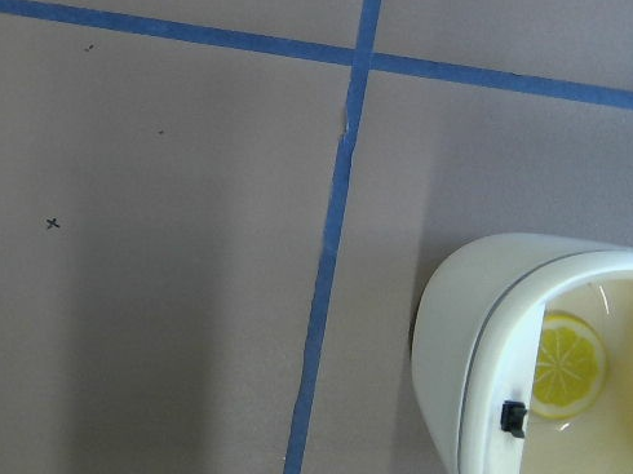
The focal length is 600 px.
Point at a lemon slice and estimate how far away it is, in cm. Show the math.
Location: (565, 364)
Opposite edges: (564, 419), (578, 318)
Size in pixels = sqrt((578 - 564)^2 + (419 - 318)^2) = 102 px
Physical size ≈ 6.0 cm
Distance = focal length * physical size / size in pixels = 600 * 6.0 / 102 = 35.3 cm
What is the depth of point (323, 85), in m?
0.351
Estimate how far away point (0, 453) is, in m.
0.369
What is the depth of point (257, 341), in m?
0.360
